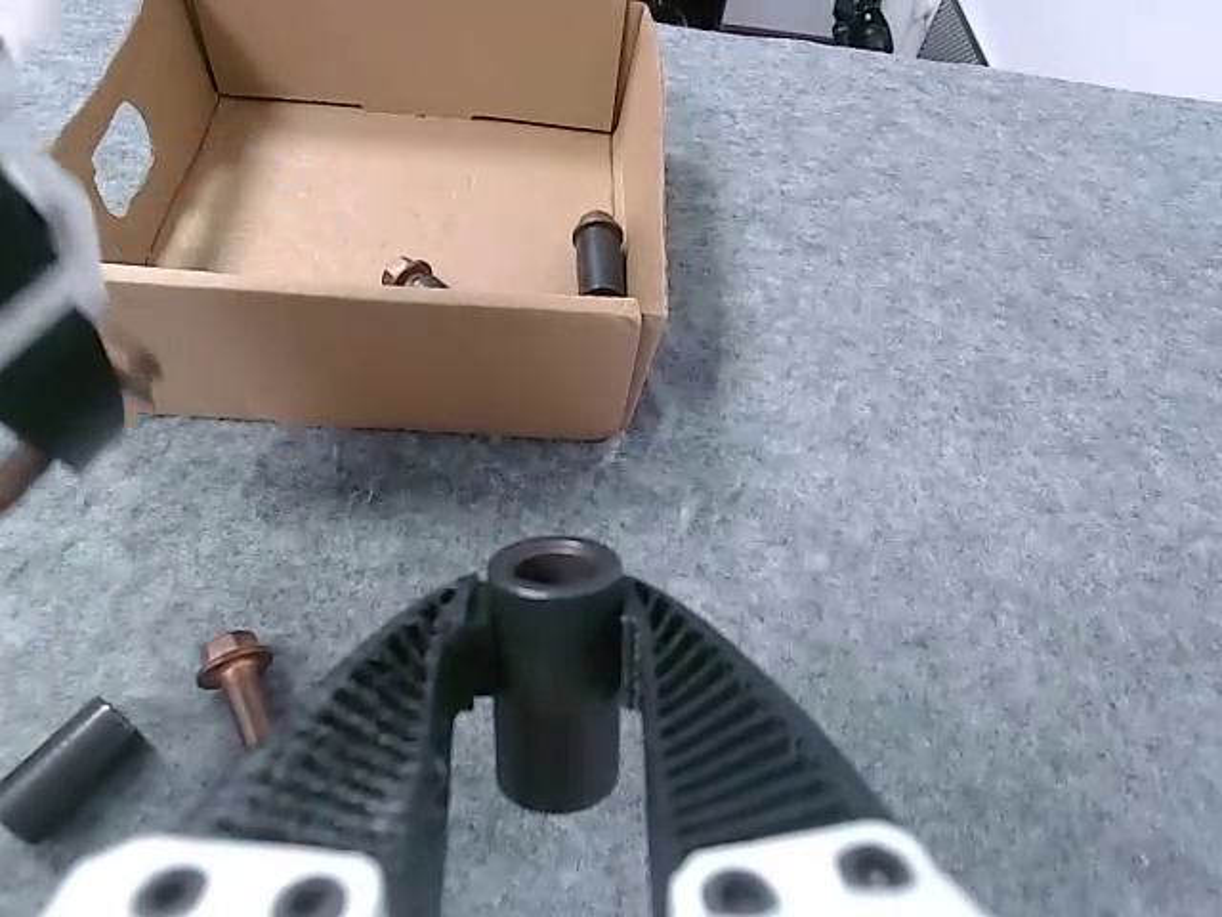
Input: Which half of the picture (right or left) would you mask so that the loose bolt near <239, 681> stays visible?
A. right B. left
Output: A
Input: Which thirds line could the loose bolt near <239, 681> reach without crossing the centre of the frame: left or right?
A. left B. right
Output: A
